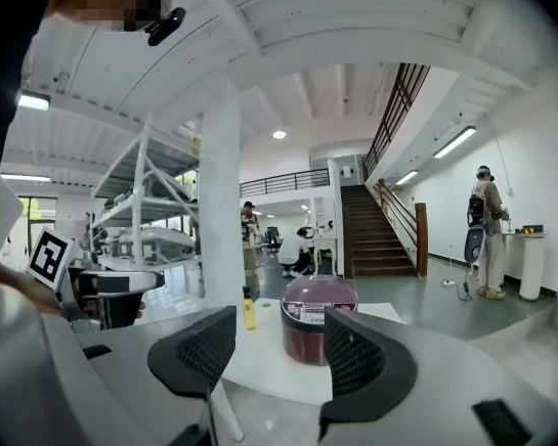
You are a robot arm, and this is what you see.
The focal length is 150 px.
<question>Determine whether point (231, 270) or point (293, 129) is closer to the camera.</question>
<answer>point (231, 270)</answer>
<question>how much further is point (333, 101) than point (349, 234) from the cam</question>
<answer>3.10 metres</answer>
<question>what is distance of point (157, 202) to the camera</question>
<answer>0.82 metres</answer>
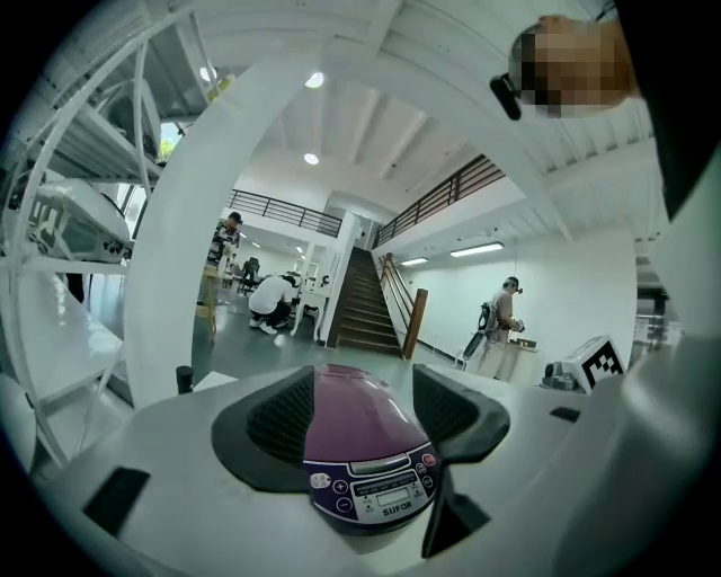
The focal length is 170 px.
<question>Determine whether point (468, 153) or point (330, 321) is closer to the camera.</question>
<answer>point (330, 321)</answer>
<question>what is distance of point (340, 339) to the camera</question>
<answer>2.66 metres</answer>
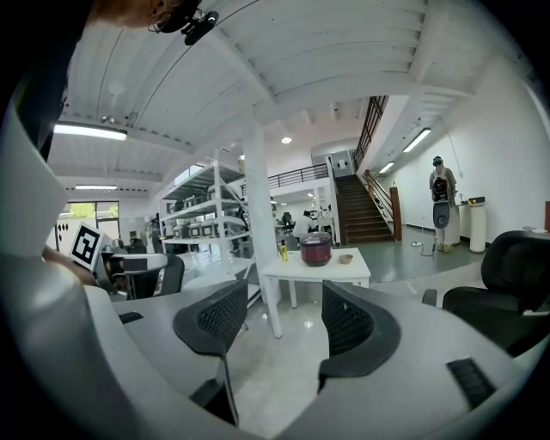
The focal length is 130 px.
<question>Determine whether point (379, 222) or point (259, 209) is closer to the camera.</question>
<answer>point (259, 209)</answer>
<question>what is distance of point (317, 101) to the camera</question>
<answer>1.36 metres</answer>
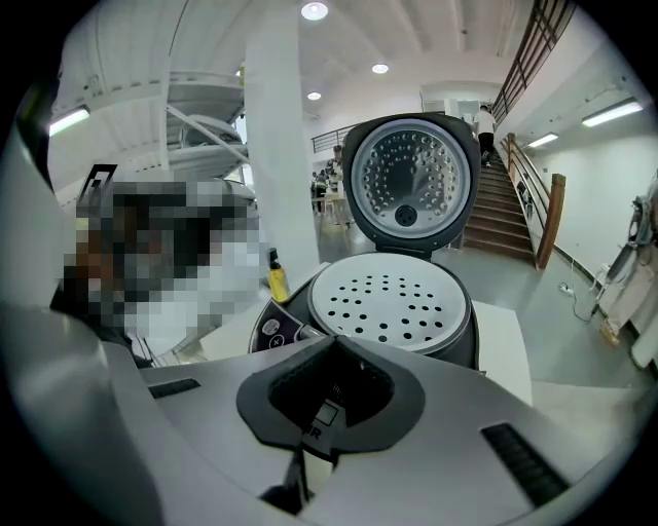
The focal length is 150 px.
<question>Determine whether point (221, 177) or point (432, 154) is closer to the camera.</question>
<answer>point (432, 154)</answer>
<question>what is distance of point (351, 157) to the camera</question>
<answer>0.28 metres</answer>
